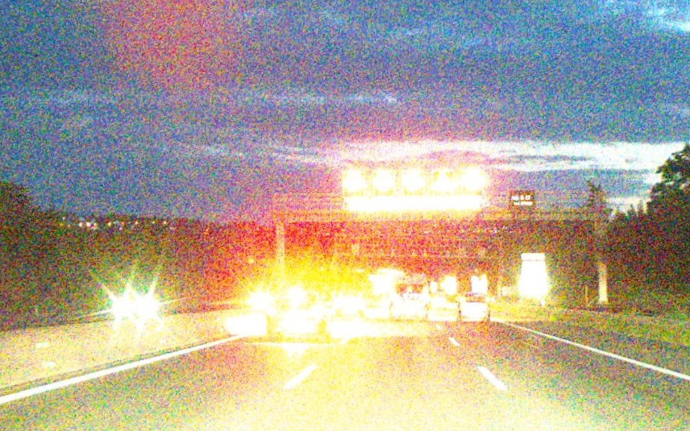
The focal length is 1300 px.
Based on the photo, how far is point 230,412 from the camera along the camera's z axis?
1612 centimetres

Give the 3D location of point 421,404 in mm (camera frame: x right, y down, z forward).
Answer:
(1040, 2455, 17695)

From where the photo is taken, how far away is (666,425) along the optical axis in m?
14.9

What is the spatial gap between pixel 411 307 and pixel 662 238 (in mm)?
13188

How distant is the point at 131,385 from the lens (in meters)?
20.5

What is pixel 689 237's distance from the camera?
200 feet

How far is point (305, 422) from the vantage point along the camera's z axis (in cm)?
1508

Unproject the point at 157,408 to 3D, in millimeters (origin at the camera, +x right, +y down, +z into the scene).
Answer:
(-2399, 2362, 16811)

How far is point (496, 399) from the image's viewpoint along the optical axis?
1841 centimetres

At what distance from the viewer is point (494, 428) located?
568 inches

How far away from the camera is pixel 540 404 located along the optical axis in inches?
695

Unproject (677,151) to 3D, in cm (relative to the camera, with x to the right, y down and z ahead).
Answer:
(1864, -346, 7217)

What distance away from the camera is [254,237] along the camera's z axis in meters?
60.4
